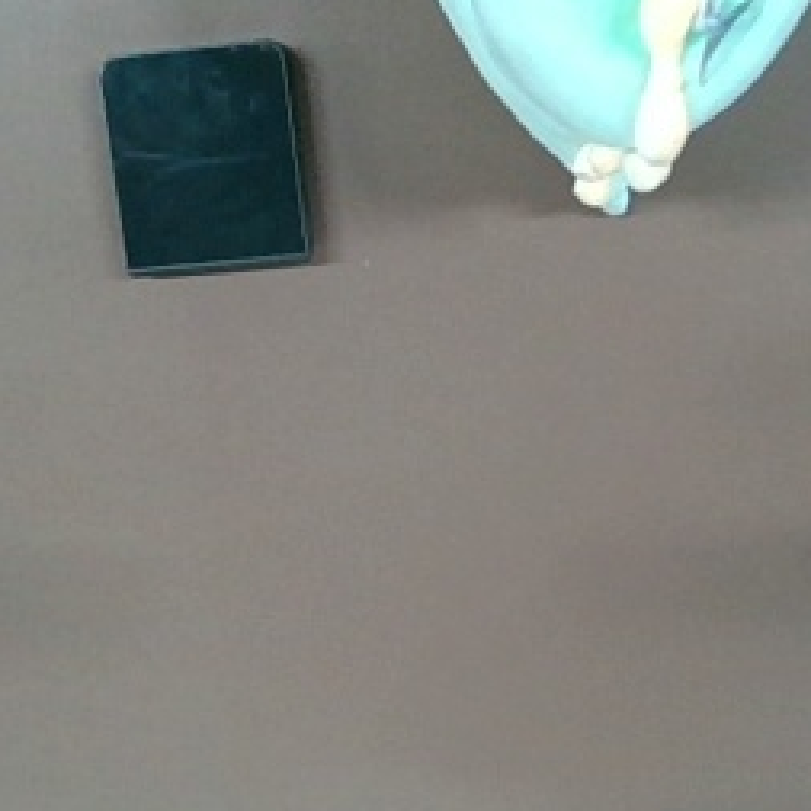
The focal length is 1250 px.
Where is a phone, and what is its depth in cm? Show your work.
Location: (200, 123)
Opposite edges: (196, 50), (215, 270)
Span in the image = √((215 − 196)² + (270 − 50)²) = 221 px
True span ≈ 8.3 cm
Depth = focal length × true span ÷ span in the image = 1250 × 8.3 ÷ 221 = 46.9 cm
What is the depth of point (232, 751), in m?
0.556
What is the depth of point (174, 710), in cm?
55.2
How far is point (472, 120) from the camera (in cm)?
47.7
